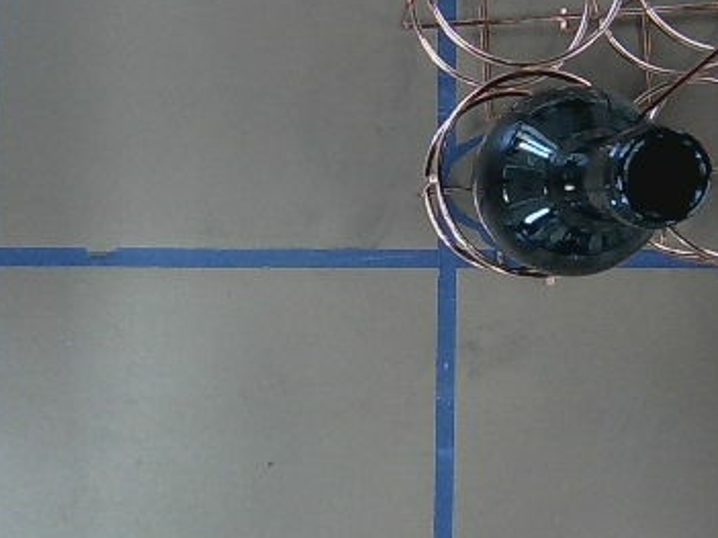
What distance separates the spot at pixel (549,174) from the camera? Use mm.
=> The camera is 324 mm from the spot at pixel (549,174).
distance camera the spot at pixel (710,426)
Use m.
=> The depth is 0.508 m.
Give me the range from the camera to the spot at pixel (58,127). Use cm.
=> It's 50.0 cm away.
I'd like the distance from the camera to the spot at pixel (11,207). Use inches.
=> I'd estimate 19.8 in.
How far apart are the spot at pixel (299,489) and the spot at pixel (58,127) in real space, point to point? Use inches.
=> I'd say 9.0 in.
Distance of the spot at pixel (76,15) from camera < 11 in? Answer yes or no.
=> no
